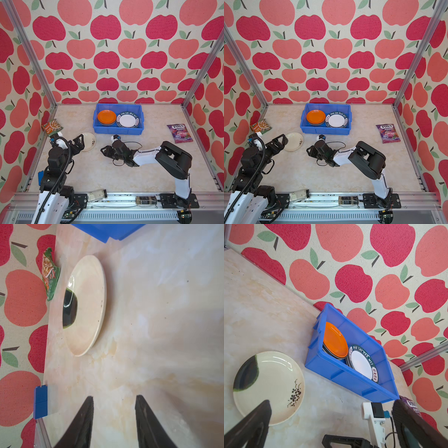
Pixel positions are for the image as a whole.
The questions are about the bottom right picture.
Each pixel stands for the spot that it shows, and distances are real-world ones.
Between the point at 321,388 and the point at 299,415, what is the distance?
0.094m

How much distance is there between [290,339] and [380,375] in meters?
0.403

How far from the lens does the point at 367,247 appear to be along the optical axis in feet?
1.601

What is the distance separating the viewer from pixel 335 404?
14.97 inches

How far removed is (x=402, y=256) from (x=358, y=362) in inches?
17.55

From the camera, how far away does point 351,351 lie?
0.538 metres

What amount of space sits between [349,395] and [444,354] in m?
0.754

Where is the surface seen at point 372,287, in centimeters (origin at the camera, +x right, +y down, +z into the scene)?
(17.0, -21.5, 59.2)

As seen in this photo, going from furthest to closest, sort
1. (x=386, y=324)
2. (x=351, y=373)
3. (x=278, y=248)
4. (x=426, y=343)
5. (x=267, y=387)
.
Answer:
(x=426, y=343) > (x=386, y=324) > (x=278, y=248) > (x=351, y=373) > (x=267, y=387)

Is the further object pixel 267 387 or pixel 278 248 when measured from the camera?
pixel 278 248

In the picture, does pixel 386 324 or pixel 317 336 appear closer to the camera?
pixel 317 336

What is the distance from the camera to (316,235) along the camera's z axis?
1.488 feet

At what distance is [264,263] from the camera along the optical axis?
1.654 ft

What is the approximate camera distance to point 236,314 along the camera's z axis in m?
0.320

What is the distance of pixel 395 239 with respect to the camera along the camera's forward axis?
475 mm

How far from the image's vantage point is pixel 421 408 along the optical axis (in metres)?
0.785

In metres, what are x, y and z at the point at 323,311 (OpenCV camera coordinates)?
(-0.045, -0.082, 0.449)
